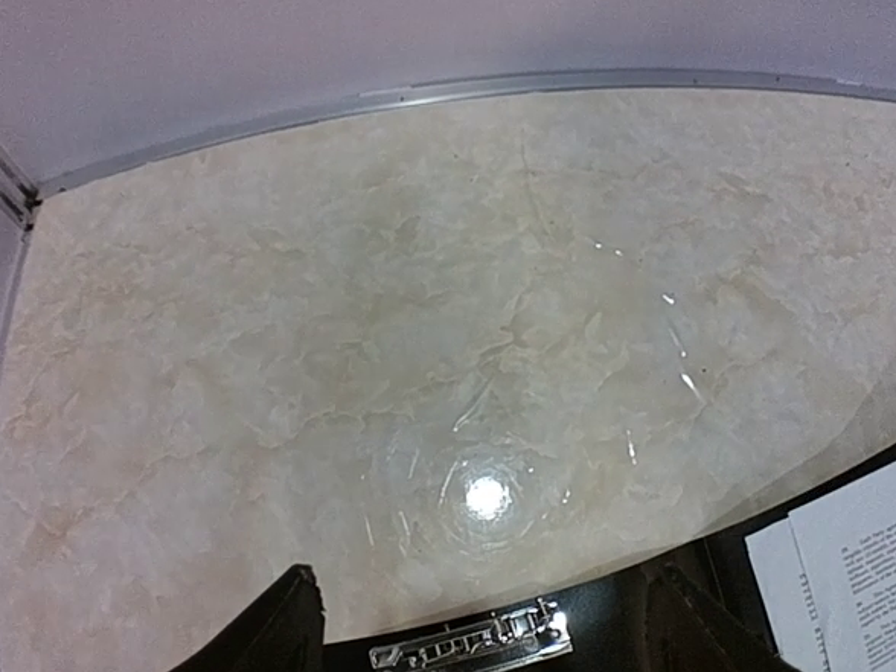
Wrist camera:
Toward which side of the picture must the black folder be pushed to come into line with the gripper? left
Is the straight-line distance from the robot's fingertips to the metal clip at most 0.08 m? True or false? false
